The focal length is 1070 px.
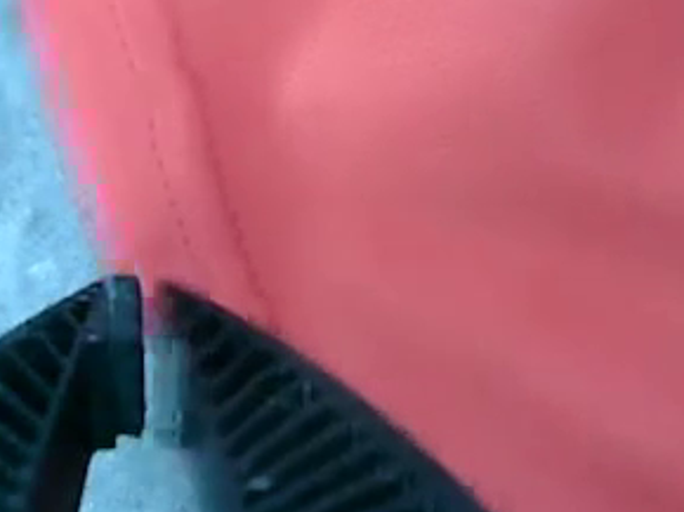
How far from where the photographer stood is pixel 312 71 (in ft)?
0.454

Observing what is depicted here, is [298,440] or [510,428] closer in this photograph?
[298,440]

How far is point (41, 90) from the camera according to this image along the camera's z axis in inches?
5.64

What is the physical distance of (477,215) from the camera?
14.3cm

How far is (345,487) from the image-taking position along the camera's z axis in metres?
0.095

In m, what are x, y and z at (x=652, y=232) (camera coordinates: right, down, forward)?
(0.039, -0.003, 0.146)

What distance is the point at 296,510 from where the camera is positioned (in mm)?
93

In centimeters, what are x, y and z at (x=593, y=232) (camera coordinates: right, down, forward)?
(3.2, -0.3, 14.5)

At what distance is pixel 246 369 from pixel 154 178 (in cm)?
3.5

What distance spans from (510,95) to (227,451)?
0.064 meters

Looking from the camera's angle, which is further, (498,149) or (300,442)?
(498,149)

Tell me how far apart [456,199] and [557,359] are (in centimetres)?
2.4

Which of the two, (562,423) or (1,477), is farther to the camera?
(562,423)

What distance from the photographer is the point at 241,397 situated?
4.20 inches

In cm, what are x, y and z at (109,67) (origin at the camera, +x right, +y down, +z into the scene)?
(-3.0, -2.4, 13.5)

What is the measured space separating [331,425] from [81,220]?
0.192ft

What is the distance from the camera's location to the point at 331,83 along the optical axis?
138 mm

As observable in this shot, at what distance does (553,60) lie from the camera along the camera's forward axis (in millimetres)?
140

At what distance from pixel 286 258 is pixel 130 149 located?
0.025 metres

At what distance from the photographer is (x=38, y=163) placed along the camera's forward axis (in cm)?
14.4
